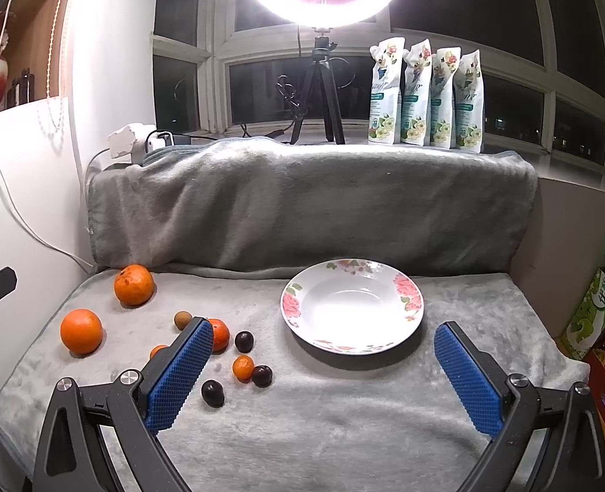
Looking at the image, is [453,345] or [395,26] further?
[395,26]

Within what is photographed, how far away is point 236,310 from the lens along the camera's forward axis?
1.181ft

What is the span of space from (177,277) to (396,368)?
376 millimetres

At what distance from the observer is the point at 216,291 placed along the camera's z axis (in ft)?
1.315

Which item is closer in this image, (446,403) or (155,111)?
(446,403)

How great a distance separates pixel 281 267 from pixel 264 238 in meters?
0.061

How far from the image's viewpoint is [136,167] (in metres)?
0.375

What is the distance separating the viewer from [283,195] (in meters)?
0.360

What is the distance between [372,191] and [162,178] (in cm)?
31.4

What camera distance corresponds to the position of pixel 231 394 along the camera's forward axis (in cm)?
24.2

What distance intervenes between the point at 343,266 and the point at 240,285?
6.43 inches

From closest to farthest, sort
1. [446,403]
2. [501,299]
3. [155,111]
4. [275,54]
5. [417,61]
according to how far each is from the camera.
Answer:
1. [446,403]
2. [501,299]
3. [417,61]
4. [155,111]
5. [275,54]

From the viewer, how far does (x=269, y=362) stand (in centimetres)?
28.1

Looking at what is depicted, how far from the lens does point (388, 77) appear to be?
42.2 centimetres

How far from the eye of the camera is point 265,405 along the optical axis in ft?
0.757

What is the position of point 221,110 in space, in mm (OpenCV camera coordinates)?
(-359, -581, 1018)

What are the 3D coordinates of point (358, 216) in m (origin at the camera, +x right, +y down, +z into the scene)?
(0.079, -0.041, 0.371)

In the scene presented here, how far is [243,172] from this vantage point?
14.33 inches

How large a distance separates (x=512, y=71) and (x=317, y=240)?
1248mm

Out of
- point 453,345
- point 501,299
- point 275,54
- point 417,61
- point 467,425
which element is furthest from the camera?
point 275,54

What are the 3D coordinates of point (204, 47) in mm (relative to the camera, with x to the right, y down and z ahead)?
(-431, -832, 842)

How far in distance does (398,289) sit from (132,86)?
0.767 metres

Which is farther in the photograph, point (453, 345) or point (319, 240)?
point (319, 240)
